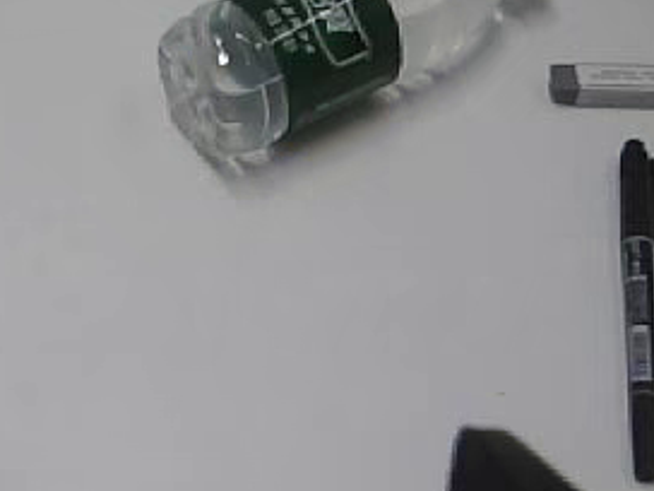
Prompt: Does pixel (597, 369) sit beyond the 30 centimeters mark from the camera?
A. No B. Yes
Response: B

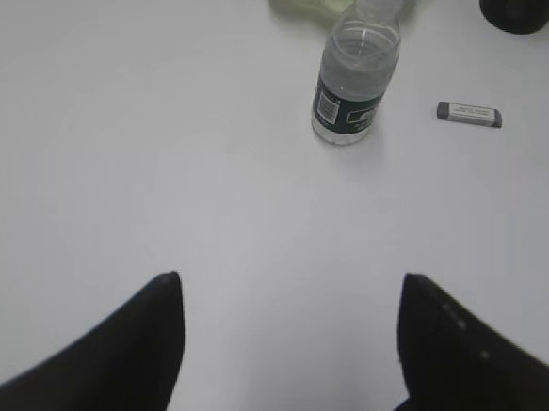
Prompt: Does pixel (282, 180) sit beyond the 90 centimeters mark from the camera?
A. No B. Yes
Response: A

